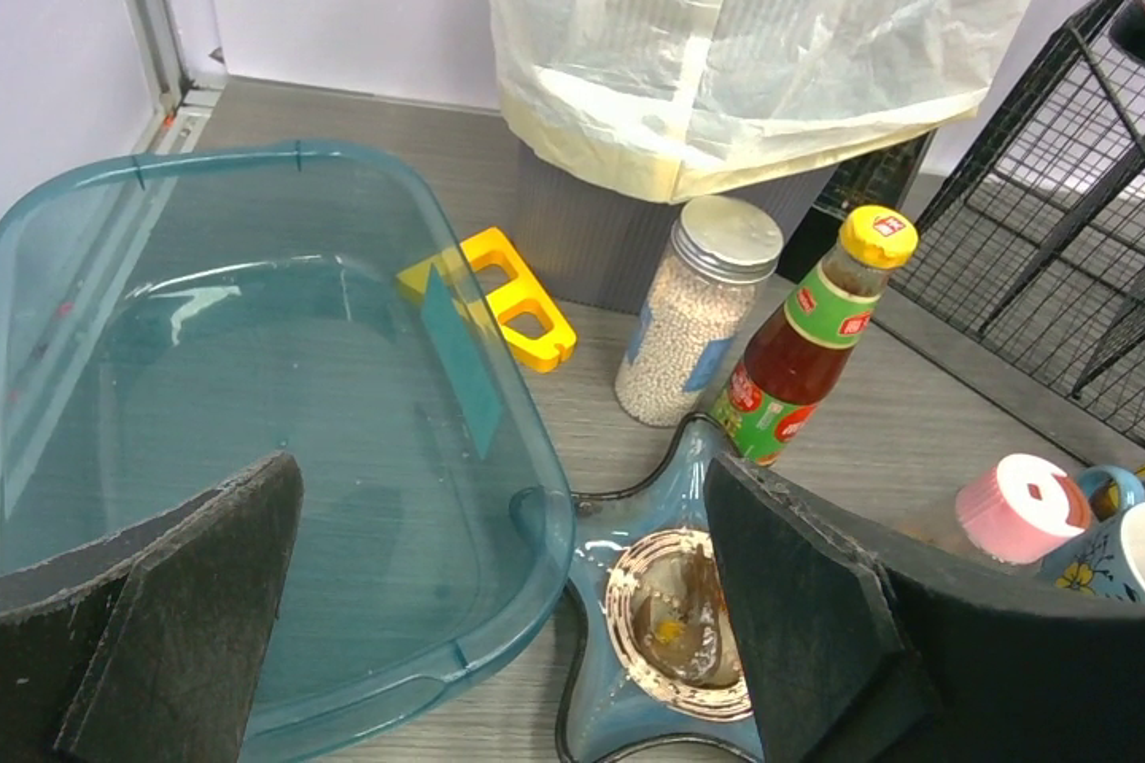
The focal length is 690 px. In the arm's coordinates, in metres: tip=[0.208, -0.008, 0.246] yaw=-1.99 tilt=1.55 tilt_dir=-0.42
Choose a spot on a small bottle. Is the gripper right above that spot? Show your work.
Small bottle: at (786, 374)
Where the gripper would land: (462, 674)
Offset right in the image ≈ 0.167 m
Offset up in the image ≈ 0.158 m
Image right, in the arm's axes = (cos(yaw), sin(yaw)) = (cos(-1.99), sin(-1.99)) = (-0.407, -0.913)
Image up, in the arm's axes = (-sin(yaw), cos(yaw)) = (0.913, -0.407)
Move = offset right × image right + offset up × image up = 0.167 × (-0.407, -0.913) + 0.158 × (0.913, -0.407) = (0.076, -0.217) m
New position = tip + move = (0.208, -0.008) + (0.076, -0.217) = (0.284, -0.225) m
Length of the move = √(0.076² + (-0.217)²) = 0.230 m
Lined up (within 0.02 m)? 0.230 ≥ 0.02, so no
